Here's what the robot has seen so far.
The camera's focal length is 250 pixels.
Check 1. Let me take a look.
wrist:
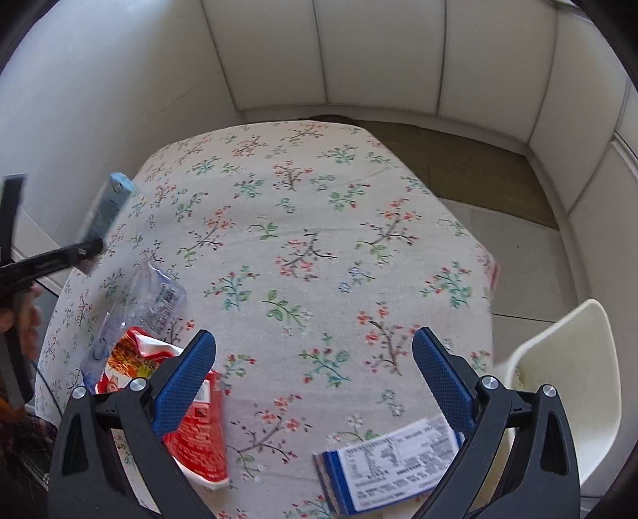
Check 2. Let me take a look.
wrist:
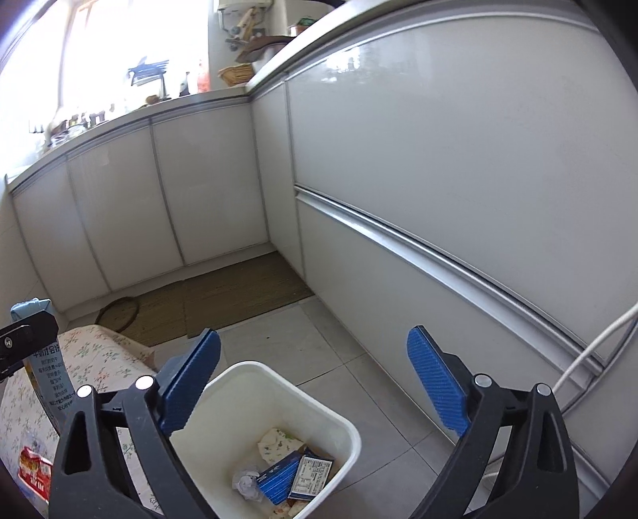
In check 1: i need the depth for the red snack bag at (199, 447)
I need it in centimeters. 12.1 centimeters
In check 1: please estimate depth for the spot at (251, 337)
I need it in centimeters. 19.6 centimeters
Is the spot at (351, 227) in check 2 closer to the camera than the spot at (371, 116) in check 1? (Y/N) Y
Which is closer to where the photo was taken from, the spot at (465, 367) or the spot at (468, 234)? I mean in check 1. The spot at (465, 367)
